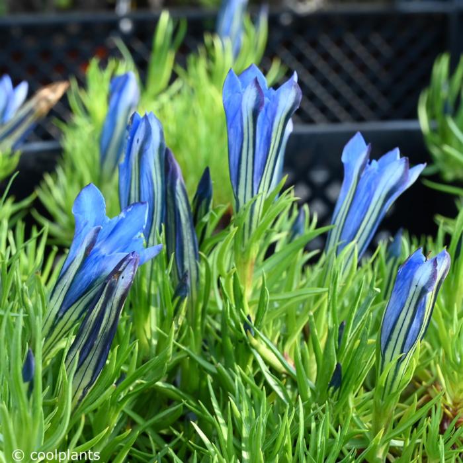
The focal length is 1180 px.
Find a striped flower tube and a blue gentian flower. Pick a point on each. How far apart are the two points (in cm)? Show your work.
Striped flower tube: at (257, 132), depth ≈ 37.6 cm
Blue gentian flower: at (92, 258), depth ≈ 33.7 cm
Gap in the image plane ≈ 6.2 cm
Depth gap = 37.6 − 33.7 = 3.9 cm
Straight-line distance = √(gap in the image plane² + depth gap²) = √(6.2² + 3.9²) = 7.3 cm
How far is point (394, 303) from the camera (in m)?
0.346
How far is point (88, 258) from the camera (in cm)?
33.7
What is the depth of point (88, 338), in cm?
33.8
